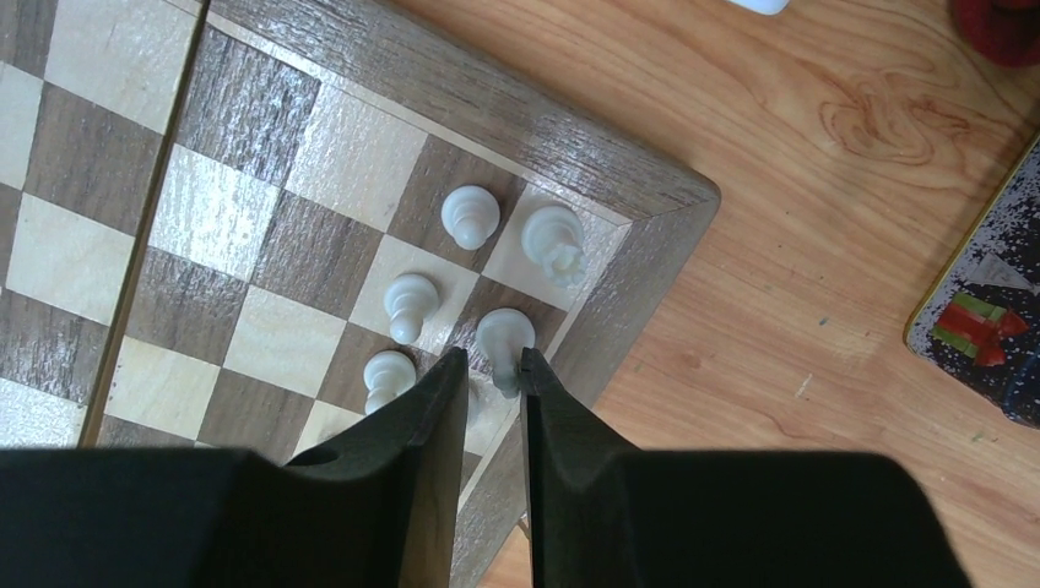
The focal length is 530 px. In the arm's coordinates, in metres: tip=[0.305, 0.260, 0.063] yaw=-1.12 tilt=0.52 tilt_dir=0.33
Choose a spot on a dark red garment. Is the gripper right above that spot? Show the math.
Dark red garment: at (1008, 39)
Spot straight below the gripper: (492, 339)
Error right in the picture ≈ 0.147 m
Error up in the picture ≈ 0.085 m
Picture right, in the arm's axes = (cos(yaw), sin(yaw)) = (cos(-1.12), sin(-1.12)) = (0.436, -0.900)
Picture up, in the arm's axes = (-sin(yaw), cos(yaw)) = (0.900, 0.436)
Move = error right × picture right + error up × picture up = 0.147 × (0.436, -0.900) + 0.085 × (0.900, 0.436) = (0.141, -0.095) m
Goal = tip + move = (0.305, 0.260) + (0.141, -0.095) = (0.446, 0.165) m
Distance to move = √(0.141² + (-0.095)²) = 0.170 m
Lined up (within 0.02 m)? 0.170 ≥ 0.02, so no
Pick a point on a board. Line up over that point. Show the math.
Board: at (334, 116)
Spot straight below the gripper: (492, 339)
Error right in the picture ≈ -0.040 m
Error up in the picture ≈ 0.065 m
Picture right, in the arm's axes = (cos(yaw), sin(yaw)) = (cos(-1.12), sin(-1.12)) = (0.436, -0.900)
Picture up, in the arm's axes = (-sin(yaw), cos(yaw)) = (0.900, 0.436)
Move = error right × picture right + error up × picture up = -0.040 × (0.436, -0.900) + 0.065 × (0.900, 0.436) = (0.041, 0.064) m
Goal = tip + move = (0.305, 0.260) + (0.041, 0.064) = (0.346, 0.324) m
Distance to move = √(0.041² + 0.064²) = 0.076 m
Lined up already (within 0.02 m)? 0.076 ≥ 0.02, so no
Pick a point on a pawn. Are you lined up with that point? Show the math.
Pawn: at (471, 214)
Spot straight below the gripper: (492, 339)
Error right in the picture ≈ -0.005 m
Error up in the picture ≈ 0.039 m
Picture right, in the arm's axes = (cos(yaw), sin(yaw)) = (cos(-1.12), sin(-1.12)) = (0.436, -0.900)
Picture up, in the arm's axes = (-sin(yaw), cos(yaw)) = (0.900, 0.436)
Move = error right × picture right + error up × picture up = -0.005 × (0.436, -0.900) + 0.039 × (0.900, 0.436) = (0.033, 0.022) m
Goal = tip + move = (0.305, 0.260) + (0.033, 0.022) = (0.338, 0.282) m
Distance to move = √(0.033² + 0.022²) = 0.040 m
Lined up (within 0.02 m)? 0.040 ≥ 0.02, so no
